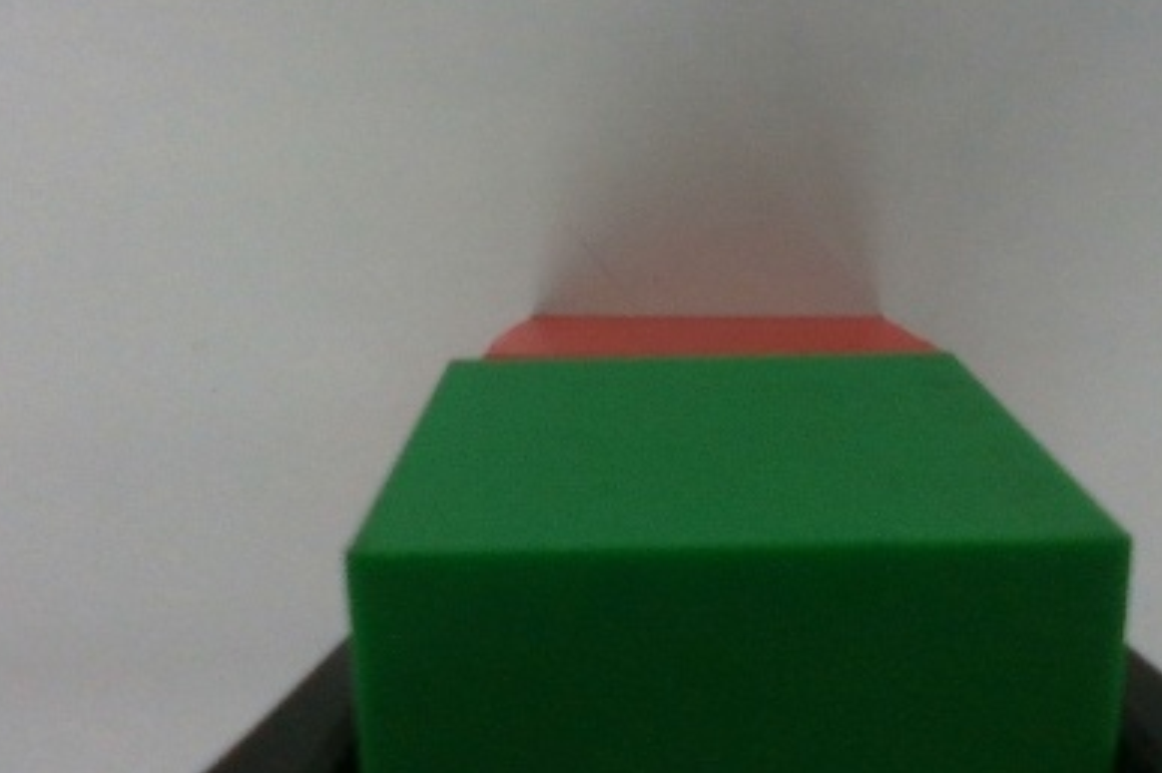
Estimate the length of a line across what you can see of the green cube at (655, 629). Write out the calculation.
Physical size ~ 5.8 cm
Edge pixels: (351, 629), (1124, 629)
Apparent size = 1124 - 351 = 773 px
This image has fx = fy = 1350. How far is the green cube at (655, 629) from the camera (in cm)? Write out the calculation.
Depth = focal length * physical size / apparent size = 1350 * 5.8 / 773 = 10.1 cm
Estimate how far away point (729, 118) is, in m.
0.183
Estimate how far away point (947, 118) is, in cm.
18.4
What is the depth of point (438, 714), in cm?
9.3
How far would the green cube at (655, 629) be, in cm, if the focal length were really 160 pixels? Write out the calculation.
Depth = focal length * physical size / apparent size = 160 * 5.8 / 773 = 1.2 cm
